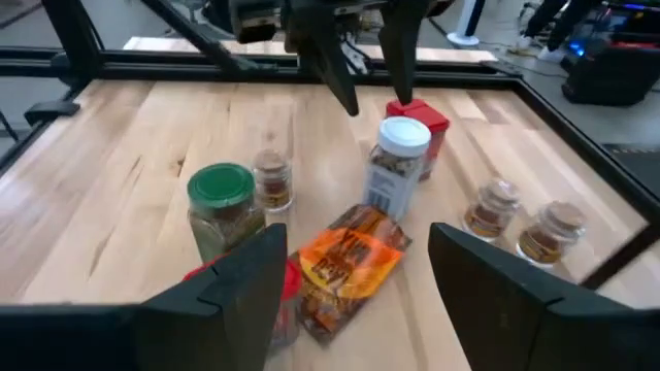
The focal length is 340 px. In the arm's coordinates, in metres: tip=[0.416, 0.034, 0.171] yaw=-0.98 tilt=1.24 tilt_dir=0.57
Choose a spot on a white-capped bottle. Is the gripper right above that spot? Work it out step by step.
White-capped bottle: pixel (397, 166)
Spot straight below the gripper: below the image
Gap right in the image ~ 0.054 m
Gap up in the image ~ 0.163 m
Image right, in the arm's axes = (cos(yaw), sin(yaw)) = (cos(-0.98), sin(-0.98)) = (0.557, -0.830)
Image up, in the arm's axes = (-sin(yaw), cos(yaw)) = (0.830, 0.557)
Move = gap right * image right + gap up * image up = 0.054 * (0.557, -0.830) + 0.163 * (0.830, 0.557) = (0.165, 0.046) m
Goal = tip + move = (0.416, 0.034) + (0.165, 0.046) = (0.581, 0.080) m
Distance to move = sqrt(0.165**2 + 0.046**2) = 0.171 m
Lined up (within 0.02 m)? 0.171 >= 0.02, so no
